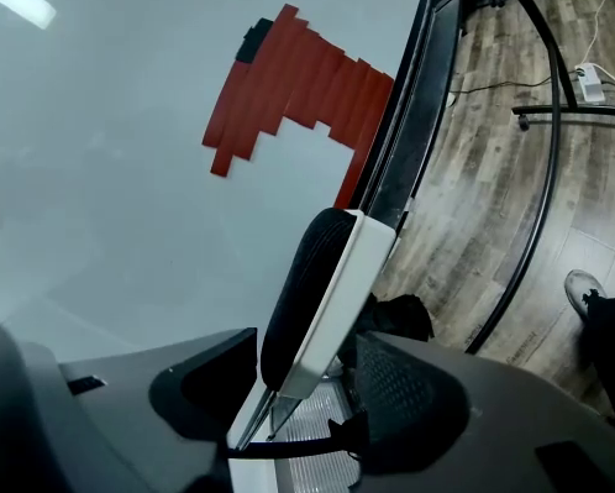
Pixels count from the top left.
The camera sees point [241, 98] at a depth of 8 cm.
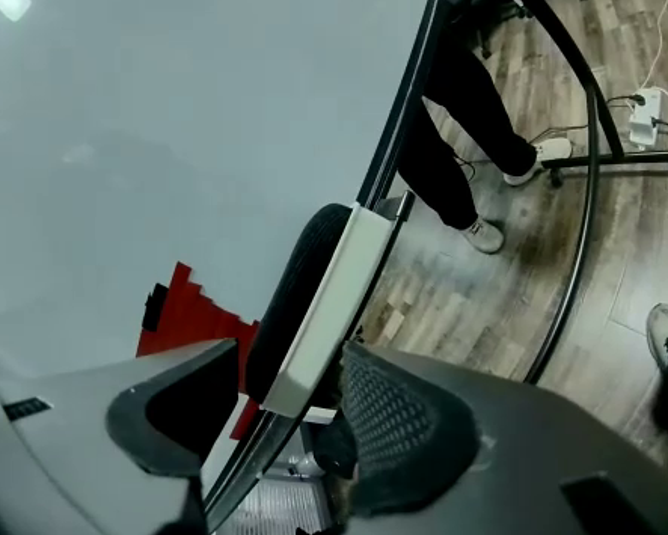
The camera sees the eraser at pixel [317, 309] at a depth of 9 cm.
